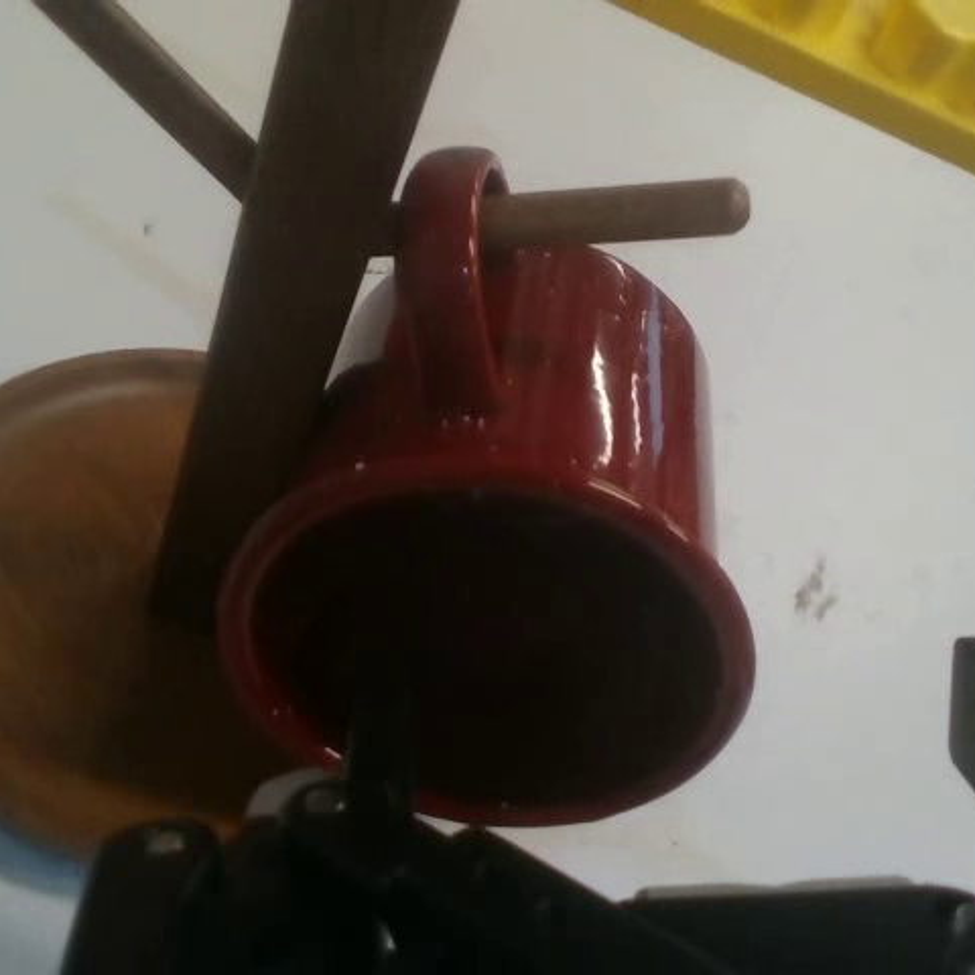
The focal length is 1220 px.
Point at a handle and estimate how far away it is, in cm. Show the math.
Position in the image: (437, 263)
Edge pixels: (444, 413), (454, 149)
Size in the image = √((454 − 444)² + (413 − 149)²) = 264 px
Real size ≈ 4.6 cm
Depth = focal length × real size / size in the image = 1220 × 4.6 / 264 = 21.3 cm
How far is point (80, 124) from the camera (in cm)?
41.8
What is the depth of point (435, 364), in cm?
20.5
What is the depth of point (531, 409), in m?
0.21
